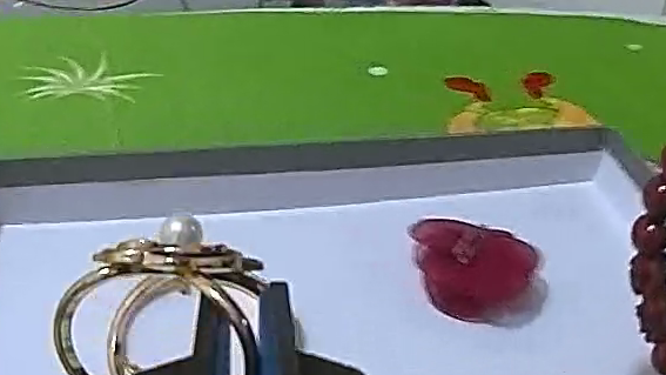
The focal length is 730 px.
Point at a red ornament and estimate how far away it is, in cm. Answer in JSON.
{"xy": [479, 273], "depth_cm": 23.9}
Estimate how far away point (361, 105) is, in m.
0.376
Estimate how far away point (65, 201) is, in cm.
27.3
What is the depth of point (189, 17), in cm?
45.4
